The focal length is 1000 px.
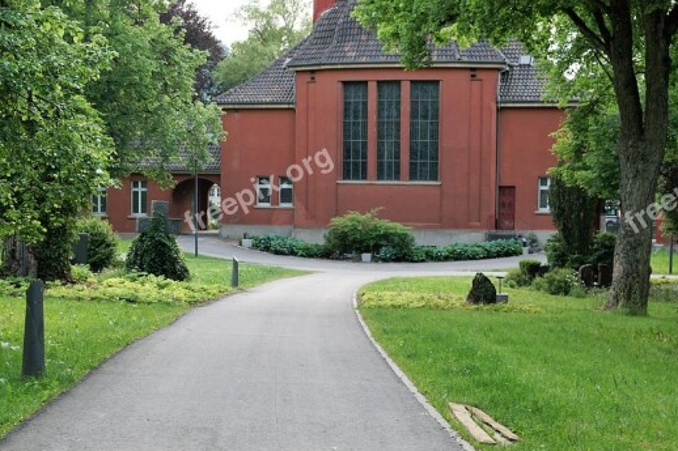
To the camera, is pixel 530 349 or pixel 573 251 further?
pixel 573 251

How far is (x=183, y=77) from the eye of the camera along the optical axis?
37939 mm

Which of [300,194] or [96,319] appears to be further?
[300,194]

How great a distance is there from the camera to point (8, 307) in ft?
61.1

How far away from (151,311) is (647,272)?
36.0ft

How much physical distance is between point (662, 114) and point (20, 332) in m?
14.5

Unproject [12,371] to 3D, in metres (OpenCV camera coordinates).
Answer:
(-3.83, 1.72, 11.57)

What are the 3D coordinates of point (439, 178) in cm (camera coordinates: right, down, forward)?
(482, -228, 4872)

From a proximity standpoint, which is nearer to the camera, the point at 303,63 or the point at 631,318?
the point at 631,318

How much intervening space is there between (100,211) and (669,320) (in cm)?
4110

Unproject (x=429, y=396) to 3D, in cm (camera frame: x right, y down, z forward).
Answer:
(101, 192, 1125)

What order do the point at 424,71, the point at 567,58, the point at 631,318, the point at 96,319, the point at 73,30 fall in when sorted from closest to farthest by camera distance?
1. the point at 73,30
2. the point at 96,319
3. the point at 631,318
4. the point at 567,58
5. the point at 424,71

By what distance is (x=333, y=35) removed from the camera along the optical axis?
5057 centimetres

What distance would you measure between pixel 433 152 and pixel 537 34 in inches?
824

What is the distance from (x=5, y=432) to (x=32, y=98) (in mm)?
5363

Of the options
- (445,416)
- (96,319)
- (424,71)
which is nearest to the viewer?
(445,416)

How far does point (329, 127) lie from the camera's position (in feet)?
162

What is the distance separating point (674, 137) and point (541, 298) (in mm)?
8954

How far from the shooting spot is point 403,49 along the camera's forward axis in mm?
23815

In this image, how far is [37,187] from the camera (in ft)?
41.8

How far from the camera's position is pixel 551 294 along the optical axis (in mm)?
28763

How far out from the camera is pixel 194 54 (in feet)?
128

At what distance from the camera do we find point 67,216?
20.3 m
